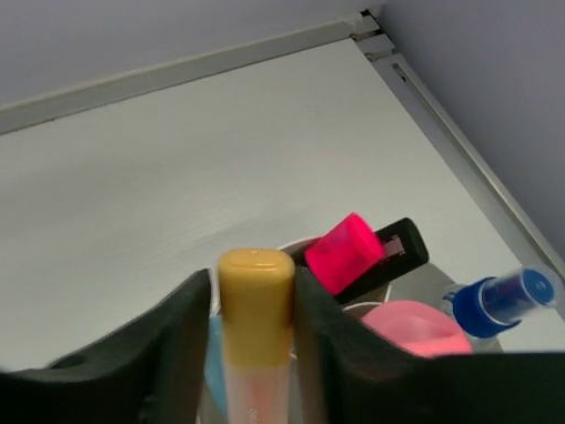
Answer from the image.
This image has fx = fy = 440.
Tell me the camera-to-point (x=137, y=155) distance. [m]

0.34 m.

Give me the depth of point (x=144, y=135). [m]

0.35 m.

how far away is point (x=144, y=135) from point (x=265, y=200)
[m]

0.11 m.

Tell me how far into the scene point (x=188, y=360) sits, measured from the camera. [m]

0.11 m.

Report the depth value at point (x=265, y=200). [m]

0.34 m.

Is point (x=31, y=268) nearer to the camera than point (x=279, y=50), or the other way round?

Point (x=31, y=268).

